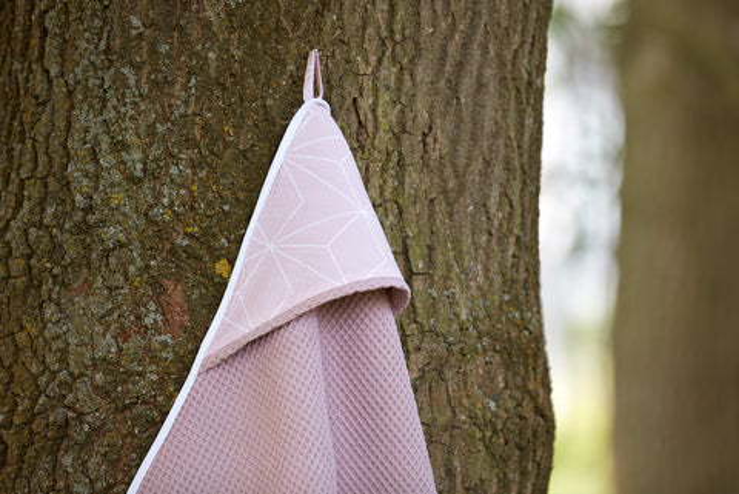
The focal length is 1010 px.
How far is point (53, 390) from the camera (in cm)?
88.2
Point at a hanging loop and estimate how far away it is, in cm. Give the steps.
Pixel: (313, 77)
Edge pixels: (311, 99), (316, 48)
Span in the image = sqrt((316 - 311)**2 + (99 - 48)**2) = 51 px
Physical span ~ 4.6 cm
Distance = focal length * physical span / span in the image = 1010 * 4.6 / 51 = 91.1 cm
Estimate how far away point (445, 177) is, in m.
0.986
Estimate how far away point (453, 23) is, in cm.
99.2
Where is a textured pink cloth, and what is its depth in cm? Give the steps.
Pixel: (299, 347)
Edge pixels: (274, 491), (314, 51)
Span in the image = sqrt((314 - 274)**2 + (491 - 51)**2) = 442 px
Physical span ~ 38.4 cm
Distance = focal length * physical span / span in the image = 1010 * 38.4 / 442 = 87.7 cm
